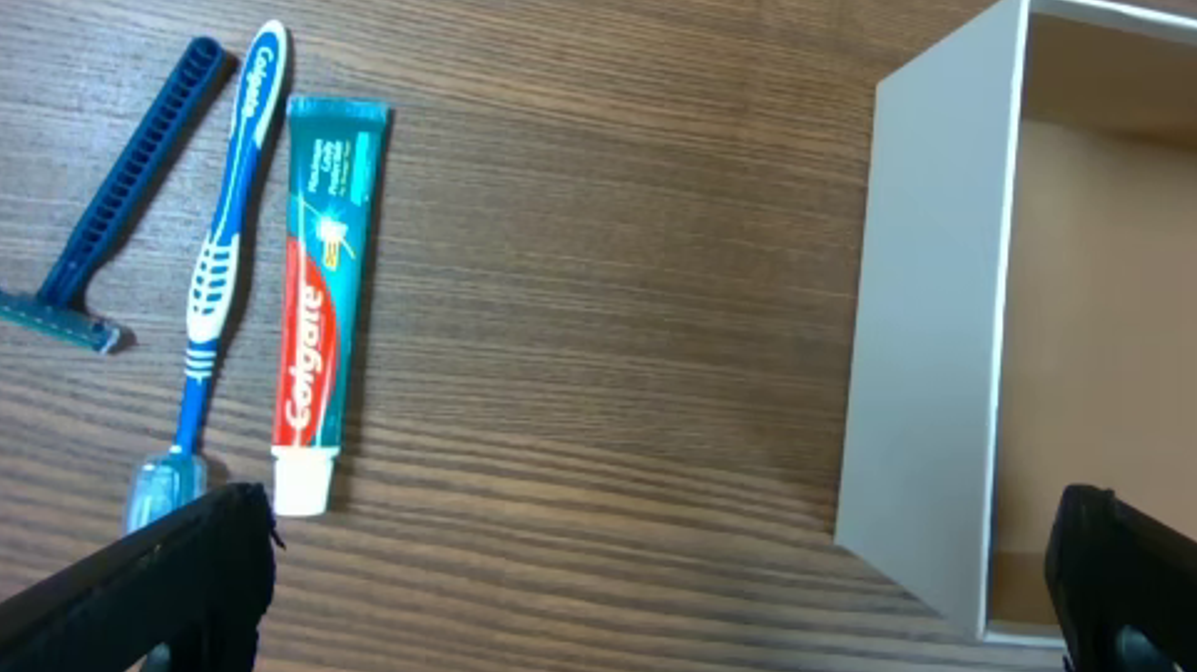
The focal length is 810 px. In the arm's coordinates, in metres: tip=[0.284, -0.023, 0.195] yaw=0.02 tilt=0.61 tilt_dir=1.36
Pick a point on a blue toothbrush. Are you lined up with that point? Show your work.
Blue toothbrush: pixel (170, 476)
Where the gripper would land, going straight down: (571, 403)
Offset right in the picture ≈ -0.129 m
Offset up in the picture ≈ -0.023 m
Picture right, in the arm's axes = (cos(yaw), sin(yaw)) = (cos(0.02), sin(0.02)) = (1.000, 0.020)
Picture up, in the arm's axes = (-sin(yaw), cos(yaw)) = (-0.020, 1.000)
Move = offset right × picture right + offset up × picture up = -0.129 × (1.000, 0.020) + (-0.023) × (-0.020, 1.000) = (-0.129, -0.026) m
New position = tip + move = (0.284, -0.023) + (-0.129, -0.026) = (0.155, -0.049) m
Length of the move = √((-0.129)² + (-0.026)²) = 0.132 m
Lined up (within 0.02 m)? 0.132 ≥ 0.02, so no
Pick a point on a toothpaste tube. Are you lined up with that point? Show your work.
Toothpaste tube: pixel (334, 125)
Where the gripper would land, going straight down: (571, 403)
Offset right in the picture ≈ -0.087 m
Offset up in the picture ≈ 0.098 m
Picture right, in the arm's axes = (cos(yaw), sin(yaw)) = (cos(0.02), sin(0.02)) = (1.000, 0.020)
Picture up, in the arm's axes = (-sin(yaw), cos(yaw)) = (-0.020, 1.000)
Move = offset right × picture right + offset up × picture up = -0.087 × (1.000, 0.020) + 0.098 × (-0.020, 1.000) = (-0.089, 0.096) m
New position = tip + move = (0.284, -0.023) + (-0.089, 0.096) = (0.195, 0.073) m
Length of the move = √((-0.089)² + 0.096²) = 0.131 m
Lined up (within 0.02 m)? 0.131 ≥ 0.02, so no
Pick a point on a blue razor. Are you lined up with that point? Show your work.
Blue razor: pixel (48, 312)
Where the gripper would land, going straight down: (571, 403)
Offset right in the picture ≈ -0.168 m
Offset up in the picture ≈ 0.028 m
Picture right, in the arm's axes = (cos(yaw), sin(yaw)) = (cos(0.02), sin(0.02)) = (1.000, 0.020)
Picture up, in the arm's axes = (-sin(yaw), cos(yaw)) = (-0.020, 1.000)
Move = offset right × picture right + offset up × picture up = -0.168 × (1.000, 0.020) + 0.028 × (-0.020, 1.000) = (-0.169, 0.025) m
New position = tip + move = (0.284, -0.023) + (-0.169, 0.025) = (0.115, 0.002) m
Length of the move = √((-0.169)² + 0.025²) = 0.171 m
Lined up (within 0.02 m)? 0.171 ≥ 0.02, so no
